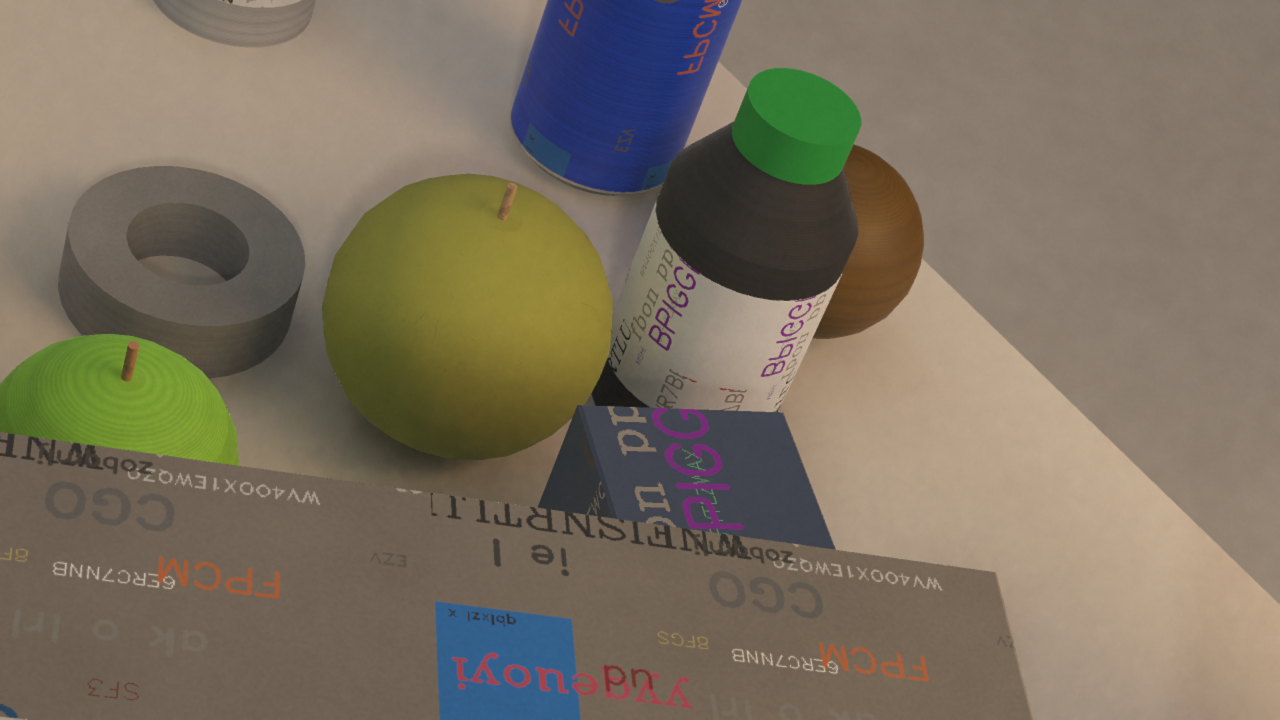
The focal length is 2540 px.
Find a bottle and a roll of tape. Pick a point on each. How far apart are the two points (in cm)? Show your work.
Bottle: pixel (738, 255), depth ≈ 63.6 cm
Roll of tape: pixel (195, 232), depth ≈ 67.9 cm
Offset across the image ≈ 14.4 cm
Depth offset = 67.9 - 63.6 = 4.3 cm
Distance = sqrt(offset across the image^2 + depth offset^2) = sqrt(14.4^2 + 4.3^2) = 15.0 cm
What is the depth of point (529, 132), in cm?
75.2
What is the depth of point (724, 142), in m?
0.642
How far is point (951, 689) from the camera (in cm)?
38.8
